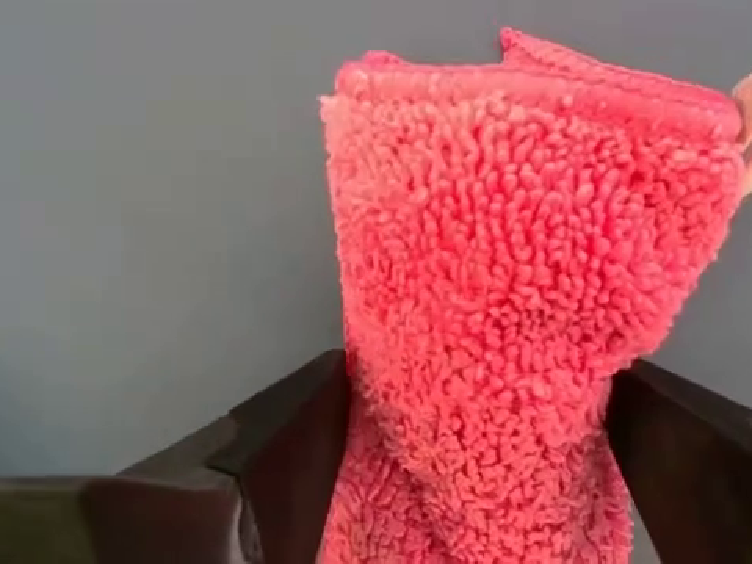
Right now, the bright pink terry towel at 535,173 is 4.9 centimeters from the gripper tips.
